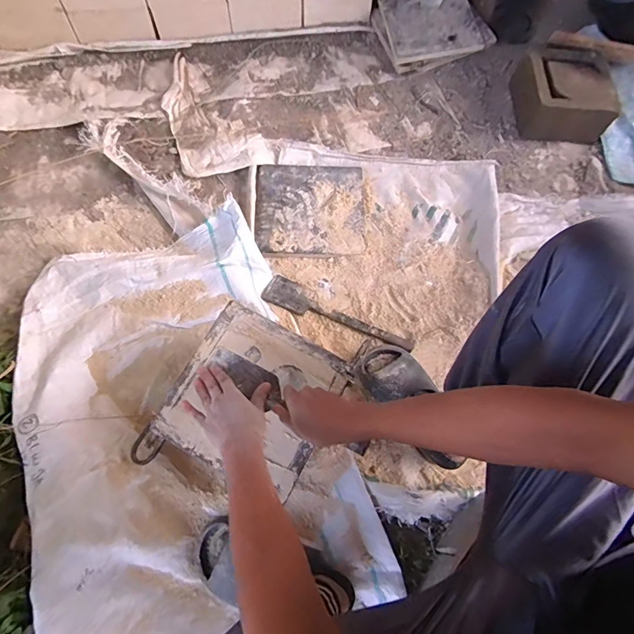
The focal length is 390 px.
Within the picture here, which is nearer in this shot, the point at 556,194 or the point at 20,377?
the point at 20,377

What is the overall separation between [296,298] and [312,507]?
396 millimetres

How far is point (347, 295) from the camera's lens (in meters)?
0.844

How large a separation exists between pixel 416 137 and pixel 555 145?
368mm

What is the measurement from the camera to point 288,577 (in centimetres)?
30.6

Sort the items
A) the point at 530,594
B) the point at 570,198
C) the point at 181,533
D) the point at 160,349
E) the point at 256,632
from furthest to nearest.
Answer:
the point at 570,198 > the point at 160,349 > the point at 181,533 > the point at 530,594 > the point at 256,632

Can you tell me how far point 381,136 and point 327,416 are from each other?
0.805 m

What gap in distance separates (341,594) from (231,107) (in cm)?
108.1

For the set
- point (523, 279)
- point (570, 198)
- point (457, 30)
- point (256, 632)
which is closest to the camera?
point (256, 632)

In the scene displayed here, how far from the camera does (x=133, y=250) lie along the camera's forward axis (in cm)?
85.6

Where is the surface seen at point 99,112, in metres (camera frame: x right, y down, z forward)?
(-0.536, -0.504, 0.968)

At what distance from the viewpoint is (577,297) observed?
394 mm

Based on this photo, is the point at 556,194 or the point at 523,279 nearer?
the point at 523,279

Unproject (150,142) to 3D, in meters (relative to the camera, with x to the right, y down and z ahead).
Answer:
(-0.403, -0.424, 0.953)

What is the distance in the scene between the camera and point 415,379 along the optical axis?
2.365 ft

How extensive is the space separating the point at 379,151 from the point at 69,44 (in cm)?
85.2

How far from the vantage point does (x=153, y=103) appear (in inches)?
39.42

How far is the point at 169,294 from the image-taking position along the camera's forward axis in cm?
80.1

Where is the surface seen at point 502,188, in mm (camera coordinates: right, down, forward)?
(451, -312, 952)

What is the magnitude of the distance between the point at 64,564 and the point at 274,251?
2.094 feet

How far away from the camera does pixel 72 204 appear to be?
0.887 metres

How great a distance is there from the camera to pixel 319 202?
90.6cm

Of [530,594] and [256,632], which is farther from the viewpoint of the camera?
[530,594]
